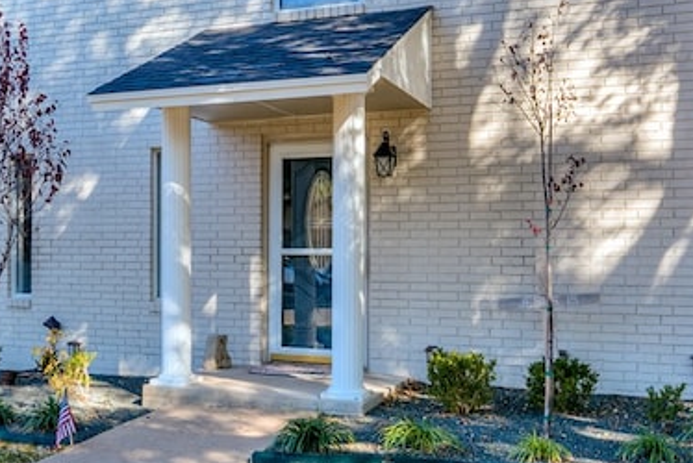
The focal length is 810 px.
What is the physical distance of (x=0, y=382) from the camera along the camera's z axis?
28.2ft

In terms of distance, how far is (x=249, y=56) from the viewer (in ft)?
24.7

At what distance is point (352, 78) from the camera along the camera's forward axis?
6433 millimetres

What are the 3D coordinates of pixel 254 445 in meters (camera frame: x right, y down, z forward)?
(-0.70, 1.62, 6.09)

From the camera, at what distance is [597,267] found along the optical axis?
8.12 meters

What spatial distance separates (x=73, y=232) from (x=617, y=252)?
6.02 meters

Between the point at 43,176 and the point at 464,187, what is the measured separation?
446cm

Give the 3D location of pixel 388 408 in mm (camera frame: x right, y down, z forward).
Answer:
(359, 1577, 7330)

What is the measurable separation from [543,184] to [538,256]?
3.02ft

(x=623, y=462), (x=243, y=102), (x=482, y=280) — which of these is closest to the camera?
(x=623, y=462)

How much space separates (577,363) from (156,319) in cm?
453

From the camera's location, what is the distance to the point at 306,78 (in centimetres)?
658

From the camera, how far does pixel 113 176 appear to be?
9321 millimetres

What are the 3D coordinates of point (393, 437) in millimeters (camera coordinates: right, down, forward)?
(329, 1485, 5920)

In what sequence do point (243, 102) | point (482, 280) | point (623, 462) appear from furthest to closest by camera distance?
point (482, 280)
point (243, 102)
point (623, 462)

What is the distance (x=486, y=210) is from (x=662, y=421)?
8.21ft

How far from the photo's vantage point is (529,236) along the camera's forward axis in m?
8.25

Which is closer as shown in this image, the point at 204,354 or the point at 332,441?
the point at 332,441

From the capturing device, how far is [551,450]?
572 centimetres

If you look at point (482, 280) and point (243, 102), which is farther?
point (482, 280)

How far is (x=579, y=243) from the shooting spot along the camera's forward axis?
815 cm

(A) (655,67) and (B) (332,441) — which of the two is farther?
(A) (655,67)

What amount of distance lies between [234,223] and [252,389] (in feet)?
7.30
